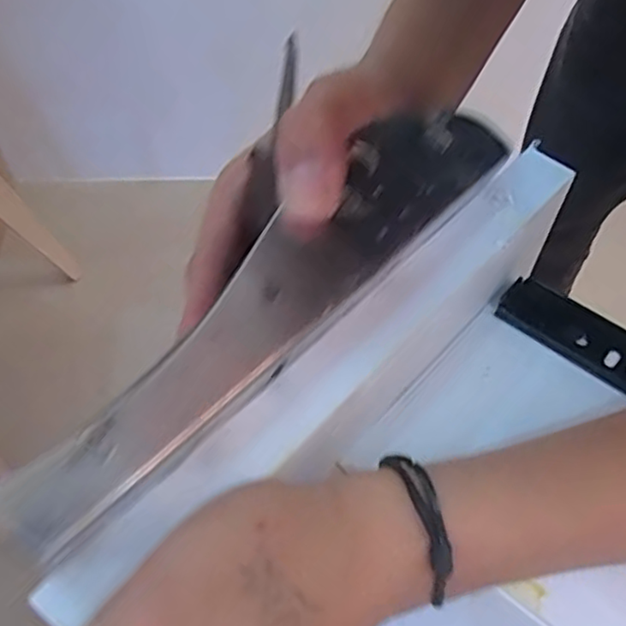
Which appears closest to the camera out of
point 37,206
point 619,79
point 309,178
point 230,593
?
point 230,593

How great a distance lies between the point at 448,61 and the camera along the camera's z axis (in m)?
0.295

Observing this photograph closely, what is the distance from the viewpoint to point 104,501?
149mm

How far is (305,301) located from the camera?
0.622 ft

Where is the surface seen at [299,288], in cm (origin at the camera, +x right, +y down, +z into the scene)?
(-0.4, -0.6, 19.1)

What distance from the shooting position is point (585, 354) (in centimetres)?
25.9

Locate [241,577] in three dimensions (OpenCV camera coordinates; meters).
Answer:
(-0.016, 0.061, 0.140)

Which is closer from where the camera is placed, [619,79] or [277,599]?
[277,599]

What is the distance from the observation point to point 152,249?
4.527 feet

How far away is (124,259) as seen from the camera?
137.2 centimetres

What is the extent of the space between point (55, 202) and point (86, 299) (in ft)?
0.943

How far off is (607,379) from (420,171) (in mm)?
111

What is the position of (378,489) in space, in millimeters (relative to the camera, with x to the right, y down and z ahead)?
(18, 48, 169)

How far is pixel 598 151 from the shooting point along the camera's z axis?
1.870 ft

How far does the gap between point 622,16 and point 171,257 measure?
103.2 cm

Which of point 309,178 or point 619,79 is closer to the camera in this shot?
point 309,178

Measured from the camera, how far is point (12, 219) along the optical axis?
4.545ft

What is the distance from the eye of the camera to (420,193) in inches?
8.65

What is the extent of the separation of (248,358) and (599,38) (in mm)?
530

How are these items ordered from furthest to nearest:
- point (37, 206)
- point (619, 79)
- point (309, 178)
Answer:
point (37, 206) → point (619, 79) → point (309, 178)

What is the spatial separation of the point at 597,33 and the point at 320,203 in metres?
0.486

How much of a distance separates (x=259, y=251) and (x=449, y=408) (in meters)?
0.098
